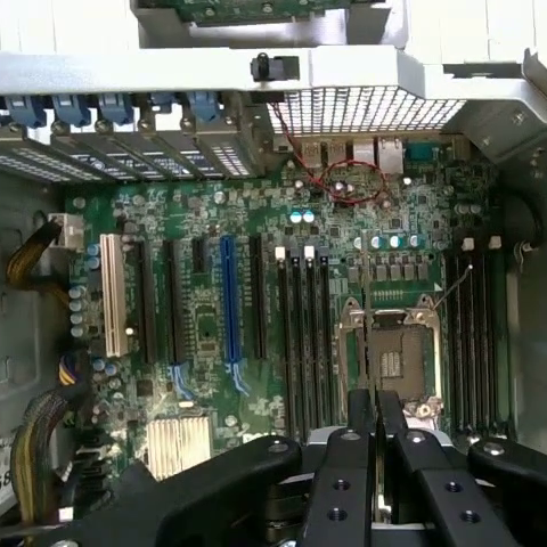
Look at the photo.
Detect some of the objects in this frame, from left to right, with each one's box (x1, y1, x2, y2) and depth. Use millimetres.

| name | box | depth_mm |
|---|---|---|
| black cable bundle | [6, 221, 68, 307] | 255 |
| black cable bundle | [10, 383, 88, 525] | 247 |
| green circuit board | [66, 144, 495, 474] | 333 |
| white expansion slot | [100, 235, 129, 358] | 312 |
| black RAM slot | [134, 242, 158, 365] | 320 |
| silver heatsink | [146, 417, 212, 480] | 328 |
| black RAM slot | [163, 240, 187, 364] | 323 |
| black RAM slot | [191, 237, 209, 274] | 322 |
| blue expansion slot | [220, 236, 242, 365] | 322 |
| black RAM slot | [250, 235, 267, 359] | 327 |
| black RAM slot | [278, 260, 299, 439] | 335 |
| black RAM slot | [291, 256, 315, 442] | 334 |
| black RAM slot | [305, 259, 328, 427] | 335 |
| black RAM slot | [319, 256, 336, 424] | 333 |
| black RAM slot | [444, 251, 465, 432] | 342 |
| black RAM slot | [457, 271, 477, 432] | 342 |
| black RAM slot | [473, 252, 491, 434] | 341 |
| black RAM slot | [484, 254, 499, 430] | 342 |

